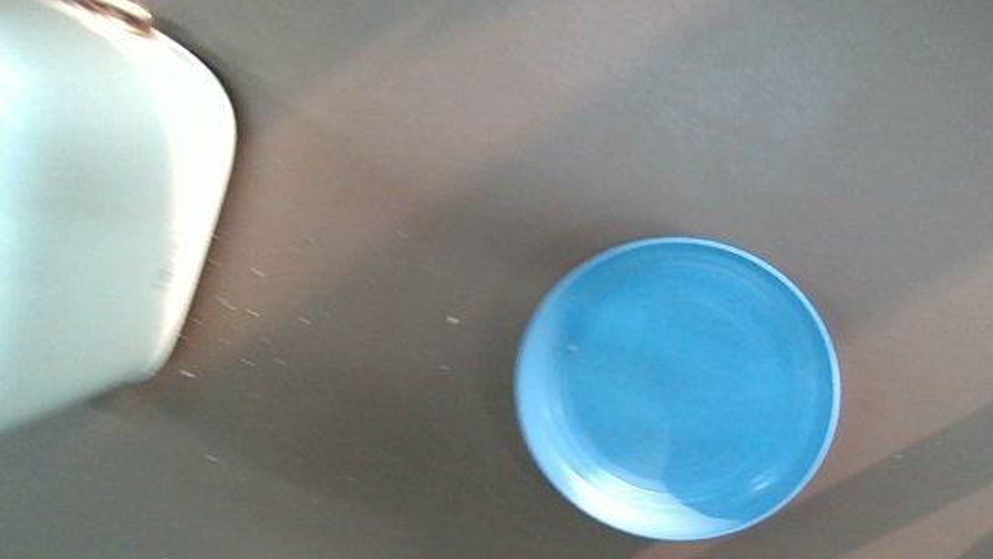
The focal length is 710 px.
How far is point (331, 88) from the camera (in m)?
0.433
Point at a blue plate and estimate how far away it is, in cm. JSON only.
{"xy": [679, 369], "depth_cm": 45.7}
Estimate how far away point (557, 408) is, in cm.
46.7
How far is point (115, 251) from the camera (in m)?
0.372
